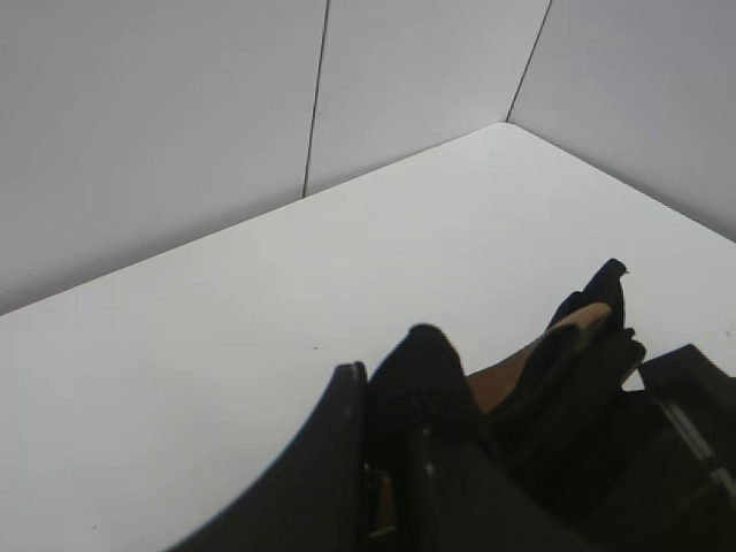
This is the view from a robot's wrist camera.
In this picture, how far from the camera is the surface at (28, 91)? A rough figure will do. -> Roughly 37 cm.
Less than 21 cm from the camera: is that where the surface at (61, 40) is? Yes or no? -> No.
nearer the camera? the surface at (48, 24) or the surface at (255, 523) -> The surface at (255, 523).
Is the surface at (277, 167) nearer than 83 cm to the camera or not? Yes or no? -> Yes.
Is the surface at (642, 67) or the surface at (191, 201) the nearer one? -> The surface at (191, 201).
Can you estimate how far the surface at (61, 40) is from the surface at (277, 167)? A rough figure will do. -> Roughly 24 cm.
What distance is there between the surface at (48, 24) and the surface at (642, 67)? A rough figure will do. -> Roughly 67 cm.
